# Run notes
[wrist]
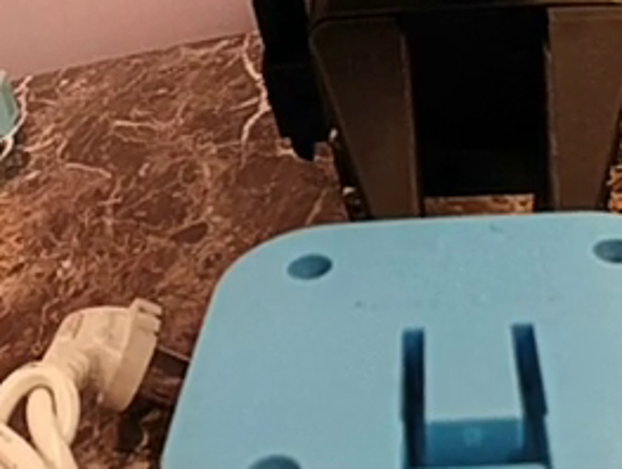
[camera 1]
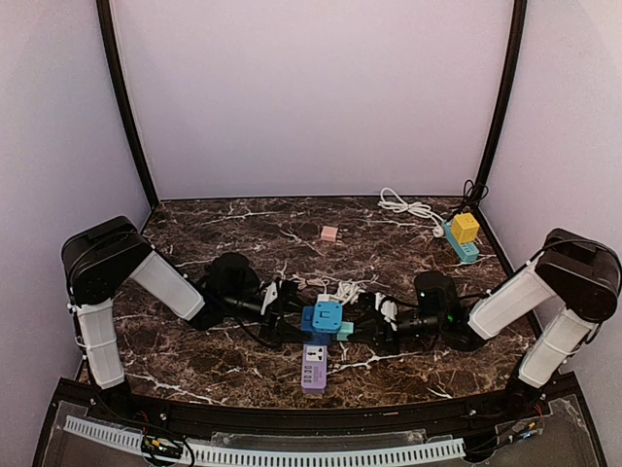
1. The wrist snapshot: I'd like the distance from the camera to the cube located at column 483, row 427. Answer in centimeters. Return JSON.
{"value_cm": 7.8}
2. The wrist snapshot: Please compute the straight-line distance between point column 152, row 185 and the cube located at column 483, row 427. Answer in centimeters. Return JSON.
{"value_cm": 33.1}
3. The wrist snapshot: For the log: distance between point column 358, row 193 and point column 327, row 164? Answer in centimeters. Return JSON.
{"value_cm": 22.3}
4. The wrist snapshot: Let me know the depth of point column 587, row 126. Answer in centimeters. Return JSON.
{"value_cm": 15.2}
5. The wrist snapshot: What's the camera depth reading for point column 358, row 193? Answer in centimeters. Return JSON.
{"value_cm": 15.8}
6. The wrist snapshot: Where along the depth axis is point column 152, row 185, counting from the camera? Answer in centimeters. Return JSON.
{"value_cm": 39.2}
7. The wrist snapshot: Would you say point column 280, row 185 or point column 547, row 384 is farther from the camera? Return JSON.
{"value": "point column 280, row 185"}
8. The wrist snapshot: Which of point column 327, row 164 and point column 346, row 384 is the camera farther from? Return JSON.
{"value": "point column 327, row 164"}
